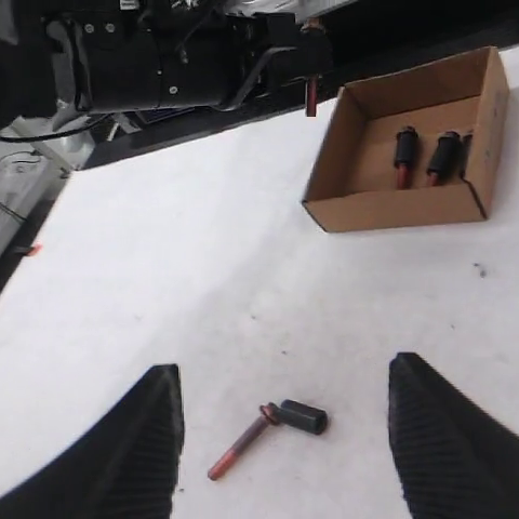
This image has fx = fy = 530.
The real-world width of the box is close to 16 centimetres.
